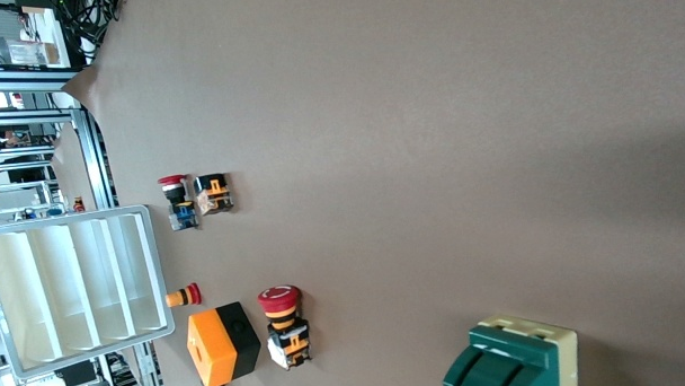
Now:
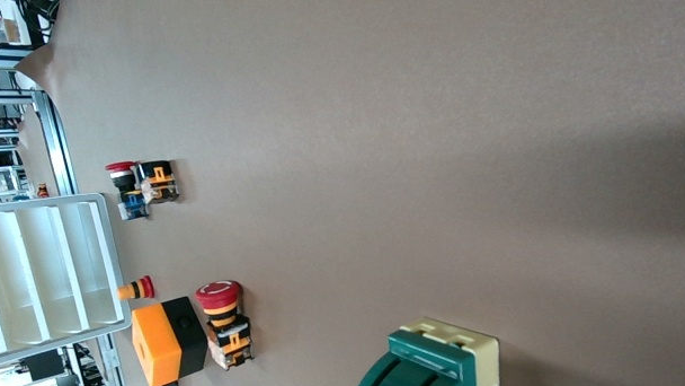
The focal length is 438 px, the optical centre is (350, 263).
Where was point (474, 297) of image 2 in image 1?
[552, 293]
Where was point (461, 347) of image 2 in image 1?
[543, 338]
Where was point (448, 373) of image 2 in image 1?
[534, 362]
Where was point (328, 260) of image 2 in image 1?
[397, 263]
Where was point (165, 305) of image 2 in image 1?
[219, 310]
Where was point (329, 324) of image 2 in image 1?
[396, 323]
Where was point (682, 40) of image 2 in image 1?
out of view
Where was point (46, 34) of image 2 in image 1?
[90, 56]
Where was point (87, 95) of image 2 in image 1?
[133, 112]
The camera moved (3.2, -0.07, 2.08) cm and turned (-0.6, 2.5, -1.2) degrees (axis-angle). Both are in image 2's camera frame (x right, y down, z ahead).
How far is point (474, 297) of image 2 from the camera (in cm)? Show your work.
Match in image 1: (552, 293)
Lens distortion: small
With the camera's turn undone = (552, 293) rotated by (0.6, -2.5, 1.2) degrees = (529, 292)
Parallax in x = 529 - 474 = 55 px
Pixels from centre = 529 - 350 = 179 px
Depth = (focal length * move right - pixels from centre * move ahead) / parallax = (438 * 3.2 - 179 * 2.08) / 55 = (1401.6 - 372.32) / 55 = 1029.28 / 55 = 18.7 cm
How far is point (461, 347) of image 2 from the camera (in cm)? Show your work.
Match in image 1: (543, 338)
Lens distortion: small
With the camera's turn undone = (543, 338) rotated by (0.6, -2.5, 1.2) degrees = (519, 336)
Parallax in x = 519 - 461 = 58 px
Pixels from centre = 519 - 350 = 169 px
Depth = (focal length * move right - pixels from centre * move ahead) / parallax = (438 * 3.2 - 169 * 2.08) / 58 = (1401.6 - 351.52) / 58 = 1050.08 / 58 = 18.1 cm
